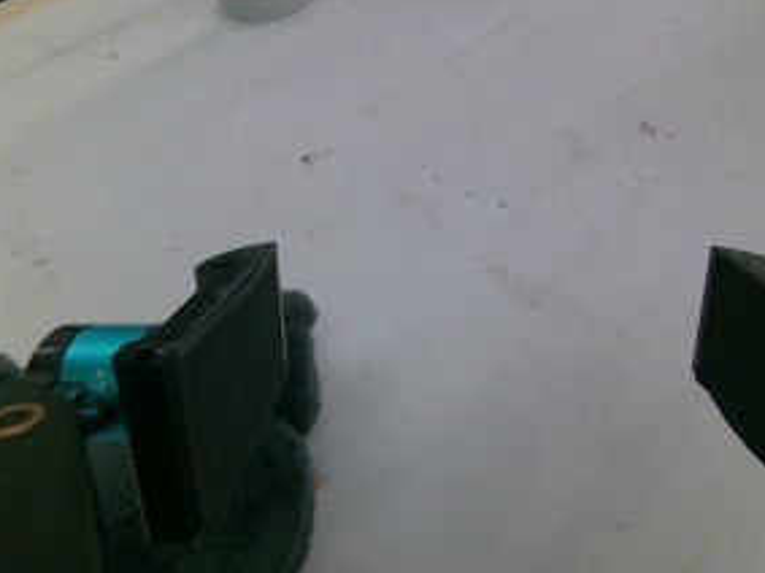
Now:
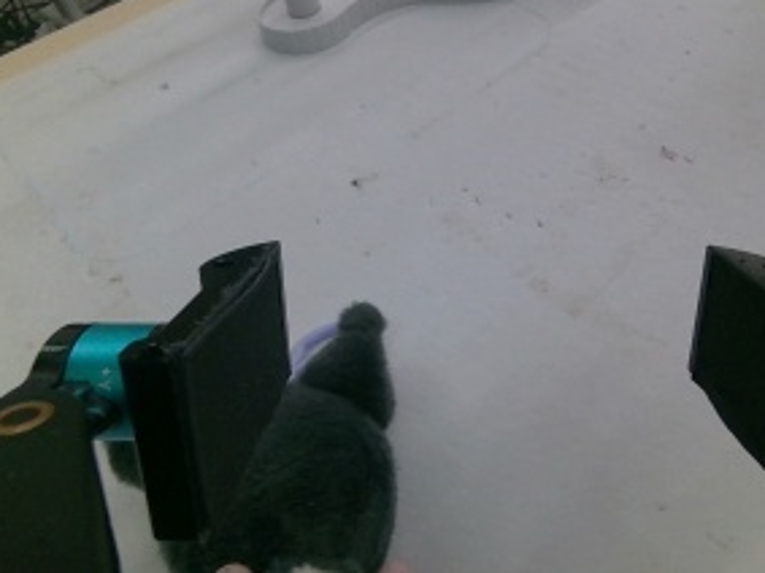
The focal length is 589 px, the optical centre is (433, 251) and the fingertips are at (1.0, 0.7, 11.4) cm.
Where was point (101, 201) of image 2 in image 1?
[32, 177]
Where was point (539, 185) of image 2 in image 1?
[505, 162]
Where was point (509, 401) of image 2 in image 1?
[456, 402]
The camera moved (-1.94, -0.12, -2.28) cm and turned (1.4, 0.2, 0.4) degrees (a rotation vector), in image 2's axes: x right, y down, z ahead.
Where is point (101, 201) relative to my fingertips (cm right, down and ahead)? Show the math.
Same point in image 1: (32, 177)
Lens distortion: small
Without the rotation = (32, 177) rotated by (-1.4, -0.2, -0.4) degrees = (30, 194)
Shift in x = 30 - 101 = -71 px
Pixels from centre = 30 - 433 = -403 px
Depth = (focal length * move right - pixels from centre * move ahead) / shift = (589 * (-1.94) - (-403) * (-2.28)) / (-71) = (-1142.66 - 918.84) / (-71) = -2061.5 / (-71) = 29.0 cm
Right of the camera ≈ -16.5 cm
Down from the camera ≈ -2.5 cm
Offset = (right, down, depth) - fingertips = (-16.5, -2.5, 29.0) - (1.0, 0.7, 11.4) = (-17.5, -3.2, 17.6) cm
Between the fingers? no
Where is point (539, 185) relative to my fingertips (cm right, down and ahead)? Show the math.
Same point in image 1: (505, 162)
Lens distortion: small
Without the rotation = (505, 162) rotated by (-1.4, -0.2, -0.4) degrees = (502, 176)
Shift in x = 502 - 539 = -37 px
Pixels from centre = 502 - 433 = 69 px
Depth = (focal length * move right - pixels from centre * move ahead) / shift = (589 * (-1.94) - 69 * (-2.28)) / (-37) = (-1142.66 - (-157.32)) / (-37) = -985.34 / (-37) = 26.6 cm
Right of the camera = (x - centre x) * depth / focal length = (539 - 433) * 26.6 / 589 = 4.8 cm
Down from the camera = (y - centre y) * depth / focal length = (185 - 251) * 26.6 / 589 = -3.0 cm
Offset = (right, down, depth) - fingertips = (4.8, -3.0, 26.6) - (1.0, 0.7, 11.4) = (3.8, -3.7, 15.2) cm
Between the fingers? no
